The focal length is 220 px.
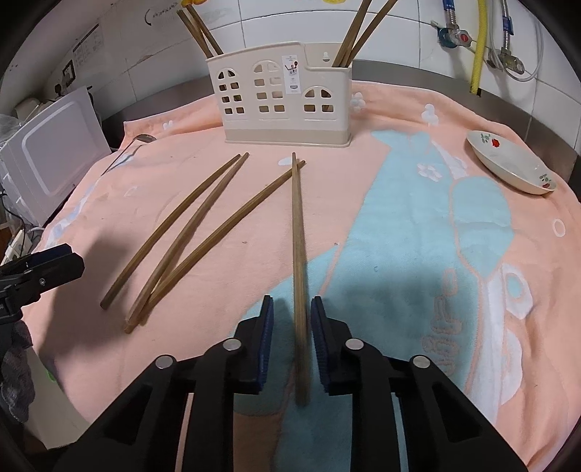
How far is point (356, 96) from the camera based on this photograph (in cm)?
31.9

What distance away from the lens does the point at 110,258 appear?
175 millimetres

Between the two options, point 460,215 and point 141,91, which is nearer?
point 460,215

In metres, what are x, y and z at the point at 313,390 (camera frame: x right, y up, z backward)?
(0.012, -0.073, -0.096)

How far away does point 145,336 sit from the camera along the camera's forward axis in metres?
0.121

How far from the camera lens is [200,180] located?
0.797ft

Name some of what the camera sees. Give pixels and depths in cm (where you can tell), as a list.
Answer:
- small white dish (508, 163)
- white appliance (51, 160)
- cream slotted utensil holder (286, 105): 24.0 cm

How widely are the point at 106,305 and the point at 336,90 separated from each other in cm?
32.1

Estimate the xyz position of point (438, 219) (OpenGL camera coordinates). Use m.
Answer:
(0.130, 0.024, -0.164)

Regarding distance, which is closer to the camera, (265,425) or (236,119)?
(265,425)

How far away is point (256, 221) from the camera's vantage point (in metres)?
0.184

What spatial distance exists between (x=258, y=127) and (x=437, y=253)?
0.266 metres

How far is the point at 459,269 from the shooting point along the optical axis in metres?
0.128

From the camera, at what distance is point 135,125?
1.334 feet

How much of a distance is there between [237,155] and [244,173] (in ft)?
0.163

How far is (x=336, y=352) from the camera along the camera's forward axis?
0.075m

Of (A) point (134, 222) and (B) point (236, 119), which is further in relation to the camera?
(B) point (236, 119)

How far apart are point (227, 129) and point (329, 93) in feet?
0.543
